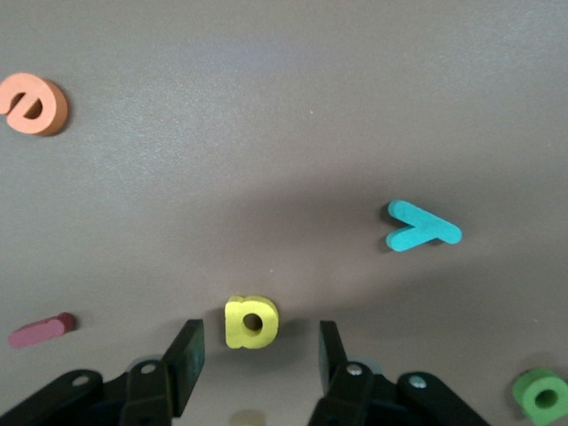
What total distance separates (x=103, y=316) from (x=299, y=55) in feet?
0.514

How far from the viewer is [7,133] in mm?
157

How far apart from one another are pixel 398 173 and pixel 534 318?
10.2 centimetres

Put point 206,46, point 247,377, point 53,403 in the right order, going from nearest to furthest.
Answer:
point 53,403 < point 206,46 < point 247,377

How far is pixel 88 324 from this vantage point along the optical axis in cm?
16.9

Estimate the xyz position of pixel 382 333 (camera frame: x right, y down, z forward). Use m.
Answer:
(0.049, 0.060, 0.172)

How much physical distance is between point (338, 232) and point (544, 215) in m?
0.100

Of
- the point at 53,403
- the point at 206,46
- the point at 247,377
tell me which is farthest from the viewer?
the point at 247,377

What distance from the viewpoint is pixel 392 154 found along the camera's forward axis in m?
0.160

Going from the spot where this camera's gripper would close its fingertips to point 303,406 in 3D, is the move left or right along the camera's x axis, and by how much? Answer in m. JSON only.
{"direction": "right", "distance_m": 0.020}

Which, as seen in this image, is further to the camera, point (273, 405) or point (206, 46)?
point (273, 405)

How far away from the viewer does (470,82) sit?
0.156 meters

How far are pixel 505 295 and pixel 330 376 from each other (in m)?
0.107

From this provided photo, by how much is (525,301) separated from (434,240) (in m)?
0.057

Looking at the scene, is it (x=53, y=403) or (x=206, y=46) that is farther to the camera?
(x=206, y=46)

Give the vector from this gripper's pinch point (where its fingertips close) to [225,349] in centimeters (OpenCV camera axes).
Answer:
(-1.9, 0.8, 0.8)

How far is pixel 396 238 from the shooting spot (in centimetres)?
15.9

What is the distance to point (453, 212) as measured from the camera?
0.164 m

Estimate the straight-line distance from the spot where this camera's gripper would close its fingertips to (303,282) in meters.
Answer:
0.033

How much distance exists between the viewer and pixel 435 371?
175 millimetres

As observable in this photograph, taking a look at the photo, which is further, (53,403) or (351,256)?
(351,256)

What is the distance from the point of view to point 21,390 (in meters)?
0.173

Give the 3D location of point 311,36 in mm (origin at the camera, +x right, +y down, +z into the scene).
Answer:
(11, -80, 153)

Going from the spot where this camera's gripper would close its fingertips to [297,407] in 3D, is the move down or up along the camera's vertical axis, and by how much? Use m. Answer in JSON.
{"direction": "down", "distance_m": 0.040}

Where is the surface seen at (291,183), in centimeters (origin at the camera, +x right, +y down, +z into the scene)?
(0.3, -1.5, 16.2)

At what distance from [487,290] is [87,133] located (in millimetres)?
207

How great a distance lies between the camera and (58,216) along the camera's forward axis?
0.162 meters
